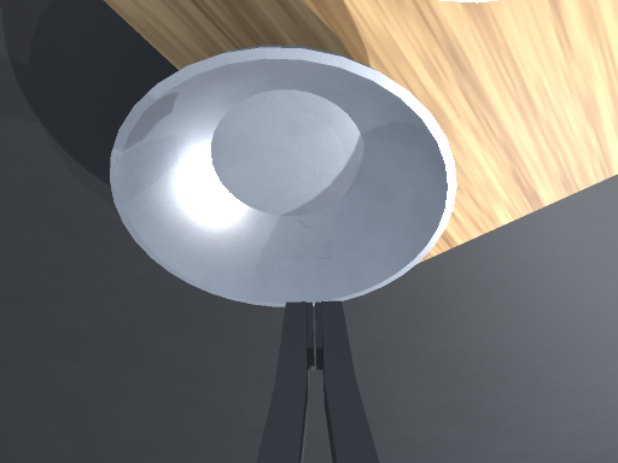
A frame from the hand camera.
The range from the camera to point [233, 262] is 195mm.
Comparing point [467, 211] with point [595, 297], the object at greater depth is point [595, 297].
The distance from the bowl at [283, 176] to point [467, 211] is 95mm.
